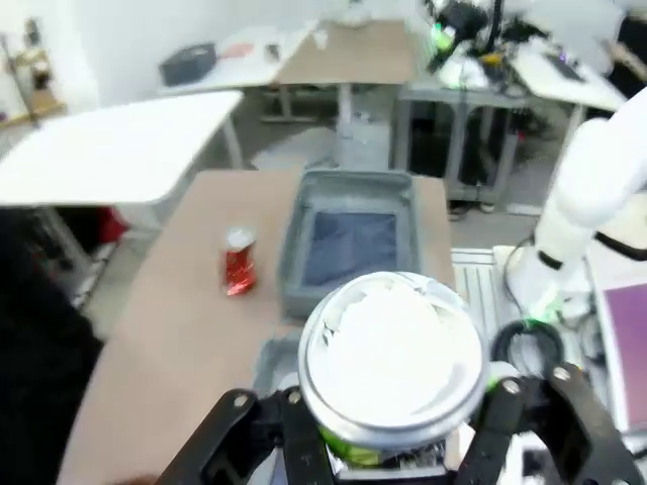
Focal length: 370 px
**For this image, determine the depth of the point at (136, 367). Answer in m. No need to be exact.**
0.53 m.

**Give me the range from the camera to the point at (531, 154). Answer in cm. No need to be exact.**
224 cm.

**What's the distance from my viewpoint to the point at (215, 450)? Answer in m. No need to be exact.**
0.08 m.

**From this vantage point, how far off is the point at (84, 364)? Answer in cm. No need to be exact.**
61 cm.

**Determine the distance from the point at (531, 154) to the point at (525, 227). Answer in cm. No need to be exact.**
80 cm.

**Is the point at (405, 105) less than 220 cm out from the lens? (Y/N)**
Y.

